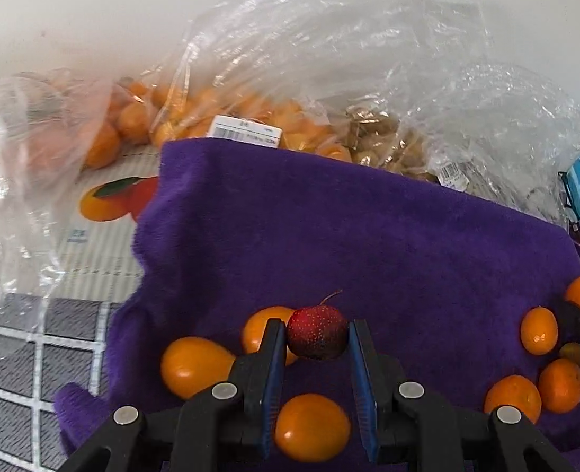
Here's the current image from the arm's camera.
Query: Estimate depth: the purple towel near (x=348, y=228). [mm] A rough figure will do.
Result: 226
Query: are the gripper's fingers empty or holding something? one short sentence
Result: They're holding a small dark red fruit with a stem.
Query: What's the distance to the spot at (x=360, y=288) from the camera position, in mm? A rough figure will do.
Result: 200
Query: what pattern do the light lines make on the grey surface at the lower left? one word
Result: Grid
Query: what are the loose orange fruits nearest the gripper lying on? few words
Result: a purple cloth
